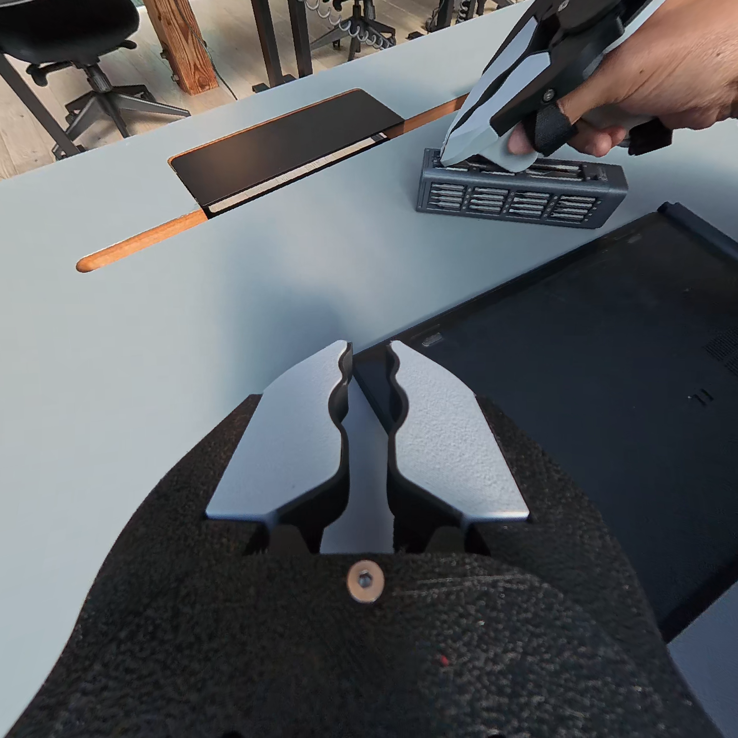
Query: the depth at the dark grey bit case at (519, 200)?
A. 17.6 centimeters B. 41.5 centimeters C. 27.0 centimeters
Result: C. 27.0 centimeters
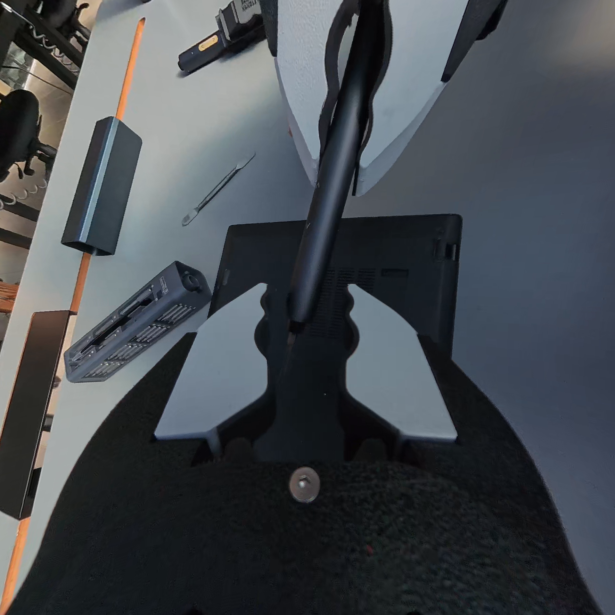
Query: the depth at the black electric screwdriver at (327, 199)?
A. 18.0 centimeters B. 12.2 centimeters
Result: B. 12.2 centimeters
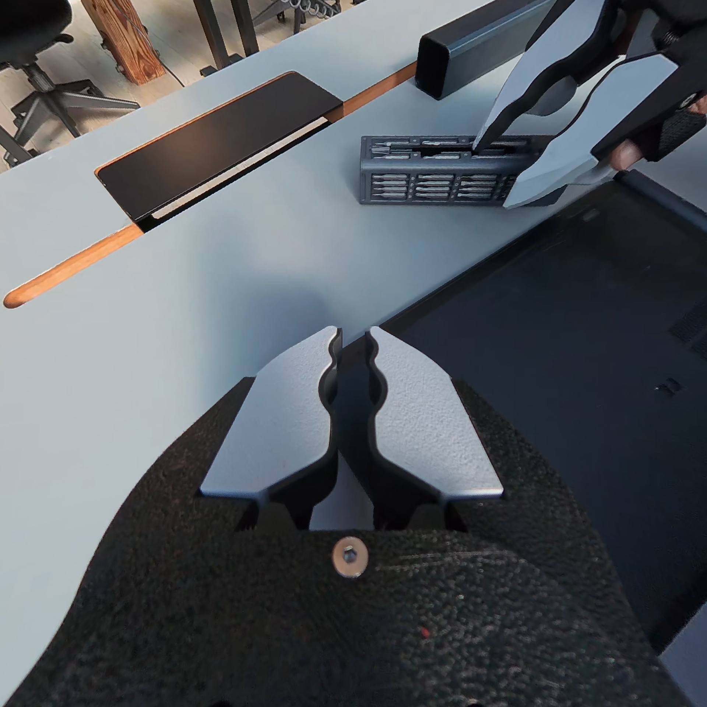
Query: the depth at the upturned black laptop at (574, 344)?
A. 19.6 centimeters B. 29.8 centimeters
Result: A. 19.6 centimeters
